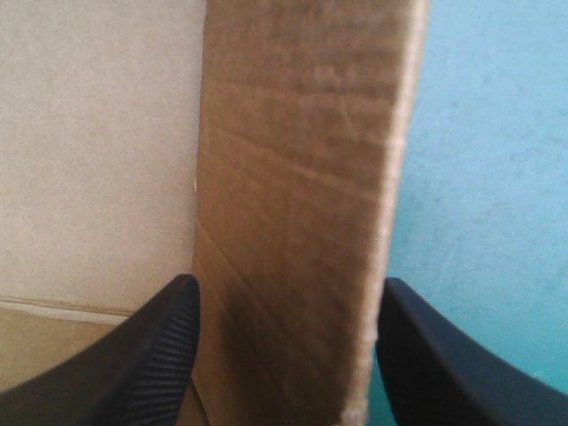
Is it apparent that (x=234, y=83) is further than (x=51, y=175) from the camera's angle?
No

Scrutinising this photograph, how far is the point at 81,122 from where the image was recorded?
0.169m

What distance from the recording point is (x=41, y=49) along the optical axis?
163mm

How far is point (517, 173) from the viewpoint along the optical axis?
16.8 cm

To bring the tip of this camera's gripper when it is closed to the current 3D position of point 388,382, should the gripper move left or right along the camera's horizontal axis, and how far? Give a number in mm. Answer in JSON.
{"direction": "right", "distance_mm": 25}

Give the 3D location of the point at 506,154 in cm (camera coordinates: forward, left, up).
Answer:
(16.7, -8.4, 1.4)

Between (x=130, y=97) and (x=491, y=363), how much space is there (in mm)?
145

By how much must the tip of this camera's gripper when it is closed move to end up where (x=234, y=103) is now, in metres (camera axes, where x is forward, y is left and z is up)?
(0.005, 0.015, 0.058)

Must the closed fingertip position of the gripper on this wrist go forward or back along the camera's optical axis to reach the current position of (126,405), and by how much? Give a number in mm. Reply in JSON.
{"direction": "back", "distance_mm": 52}

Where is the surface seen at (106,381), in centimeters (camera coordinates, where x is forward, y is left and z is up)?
(7.0, 2.8, -3.0)

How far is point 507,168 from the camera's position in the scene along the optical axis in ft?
0.551

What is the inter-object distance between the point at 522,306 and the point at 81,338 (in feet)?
0.596

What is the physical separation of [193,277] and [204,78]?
77 mm

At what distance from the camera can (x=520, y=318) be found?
0.179 m

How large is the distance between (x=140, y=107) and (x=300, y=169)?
0.099 metres

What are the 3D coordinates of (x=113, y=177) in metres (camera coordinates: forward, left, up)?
(0.173, 0.067, 0.006)

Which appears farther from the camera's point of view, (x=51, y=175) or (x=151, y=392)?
(x=51, y=175)

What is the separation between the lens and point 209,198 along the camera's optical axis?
151 millimetres

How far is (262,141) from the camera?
109 mm

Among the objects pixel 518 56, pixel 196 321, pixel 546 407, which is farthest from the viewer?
pixel 518 56

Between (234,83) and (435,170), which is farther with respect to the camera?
(435,170)

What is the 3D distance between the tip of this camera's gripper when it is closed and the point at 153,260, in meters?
0.078

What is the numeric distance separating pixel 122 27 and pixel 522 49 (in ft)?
0.475

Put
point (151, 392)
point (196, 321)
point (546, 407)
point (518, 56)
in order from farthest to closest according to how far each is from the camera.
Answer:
point (518, 56) > point (196, 321) > point (151, 392) > point (546, 407)

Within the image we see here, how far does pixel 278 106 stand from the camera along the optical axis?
0.101m

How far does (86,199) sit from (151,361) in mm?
109

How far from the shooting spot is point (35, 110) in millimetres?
168
